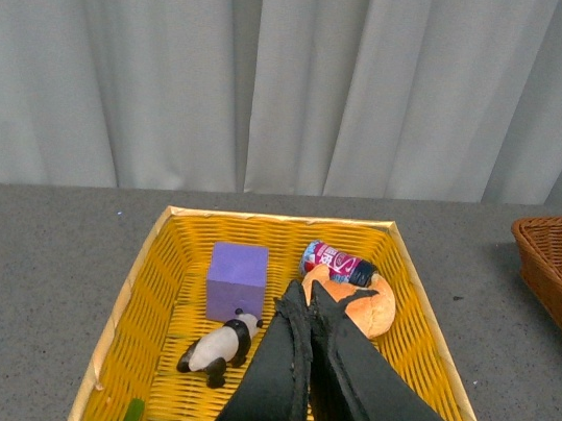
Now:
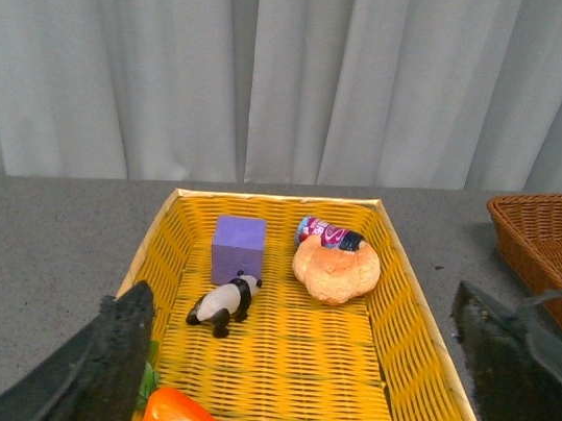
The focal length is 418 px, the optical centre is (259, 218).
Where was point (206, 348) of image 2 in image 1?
[200, 401]
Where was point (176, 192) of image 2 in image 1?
[168, 210]
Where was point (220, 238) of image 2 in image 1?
[216, 271]
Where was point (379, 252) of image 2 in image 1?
[393, 286]
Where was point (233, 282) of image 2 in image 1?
[230, 325]
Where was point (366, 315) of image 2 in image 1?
hidden
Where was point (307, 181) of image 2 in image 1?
[312, 192]
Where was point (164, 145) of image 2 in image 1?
[156, 152]
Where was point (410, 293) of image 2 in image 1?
[430, 341]
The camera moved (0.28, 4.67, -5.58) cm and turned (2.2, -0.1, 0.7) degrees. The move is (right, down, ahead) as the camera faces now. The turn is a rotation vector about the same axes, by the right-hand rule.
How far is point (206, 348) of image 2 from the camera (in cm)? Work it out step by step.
Match in image 1: (200, 401)
Lens distortion: small
Corrected for the turn = (200, 401) rotated by (-2.2, 0.1, -0.7) degrees = (202, 421)
Shift in y = 421 - 348 = 73 px
Pixels from centre = 421 - 218 = 203 px
Depth = (focal length * move down - pixels from centre * move ahead) / shift = (418 * 4.67 - 203 * (-5.58)) / 73 = (1952.06 - (-1132.74)) / 73 = 3084.8 / 73 = 42.3 cm
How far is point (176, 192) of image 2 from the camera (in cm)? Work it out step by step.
Match in image 1: (168, 210)
Lens distortion: small
Corrected for the turn = (168, 210) rotated by (-2.2, 0.1, -0.7) degrees = (169, 227)
Shift in y = 227 - 192 = 35 px
Pixels from centre = 227 - 218 = 9 px
Depth = (focal length * move down - pixels from centre * move ahead) / shift = (418 * 4.67 - 9 * (-5.58)) / 35 = (1952.06 - (-50.22)) / 35 = 2002.28 / 35 = 57.2 cm
